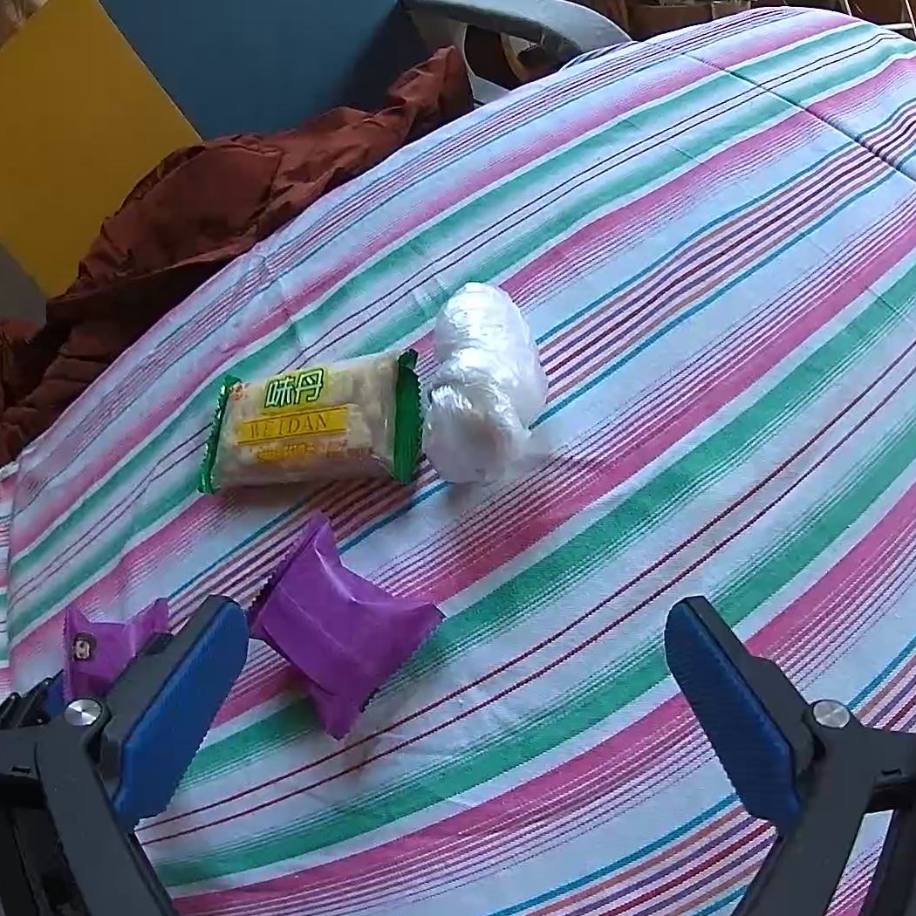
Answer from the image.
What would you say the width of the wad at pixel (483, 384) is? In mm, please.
41 mm
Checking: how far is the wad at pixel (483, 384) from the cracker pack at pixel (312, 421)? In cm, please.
8.1 cm
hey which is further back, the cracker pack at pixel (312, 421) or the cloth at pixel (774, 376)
the cracker pack
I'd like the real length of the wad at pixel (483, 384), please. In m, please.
0.073 m
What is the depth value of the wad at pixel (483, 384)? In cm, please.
17.6 cm
